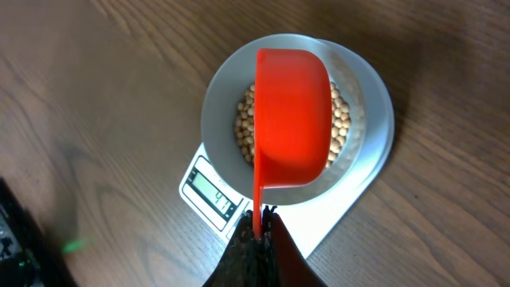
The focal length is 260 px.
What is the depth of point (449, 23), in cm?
20.6
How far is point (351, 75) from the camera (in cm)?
15.9
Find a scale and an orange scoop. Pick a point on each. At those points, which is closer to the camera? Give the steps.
Scale: pixel (218, 203), depth: about 27.6 cm
Orange scoop: pixel (292, 92), depth: about 9.4 cm
Comparison: 9.4 < 27.6
Closer: orange scoop
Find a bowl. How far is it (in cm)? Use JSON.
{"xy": [233, 80], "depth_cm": 20.9}
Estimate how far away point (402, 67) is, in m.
0.22
